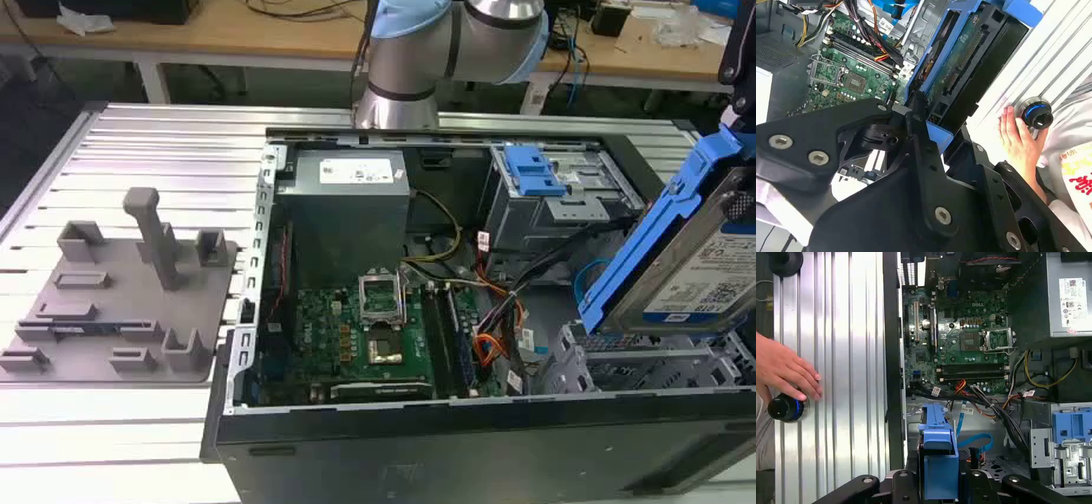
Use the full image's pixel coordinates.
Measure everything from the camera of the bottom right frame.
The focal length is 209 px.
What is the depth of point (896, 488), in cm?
9.8
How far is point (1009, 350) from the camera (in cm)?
46.0
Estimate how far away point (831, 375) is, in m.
0.480
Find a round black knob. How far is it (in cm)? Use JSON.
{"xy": [786, 407], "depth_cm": 42.4}
